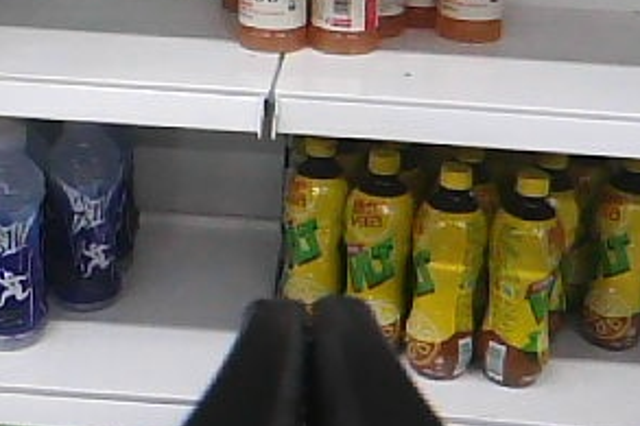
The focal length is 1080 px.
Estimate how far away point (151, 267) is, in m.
1.193
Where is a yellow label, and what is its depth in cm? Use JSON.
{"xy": [315, 202], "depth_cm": 102.7}
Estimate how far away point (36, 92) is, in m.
0.877
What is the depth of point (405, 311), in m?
1.039
